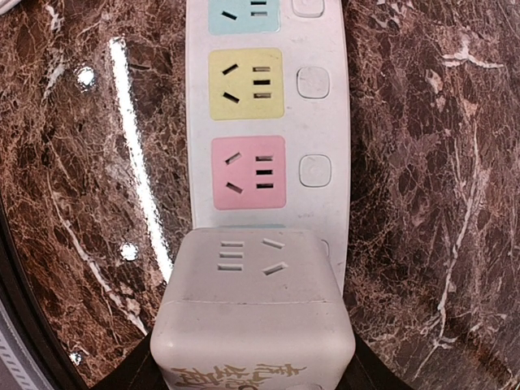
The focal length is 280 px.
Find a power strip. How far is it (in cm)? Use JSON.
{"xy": [268, 109], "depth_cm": 12.1}
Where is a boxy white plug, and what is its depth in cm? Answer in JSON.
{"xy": [253, 317], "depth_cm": 6.9}
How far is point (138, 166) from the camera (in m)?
0.157
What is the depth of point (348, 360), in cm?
6.6
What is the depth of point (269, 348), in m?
0.063
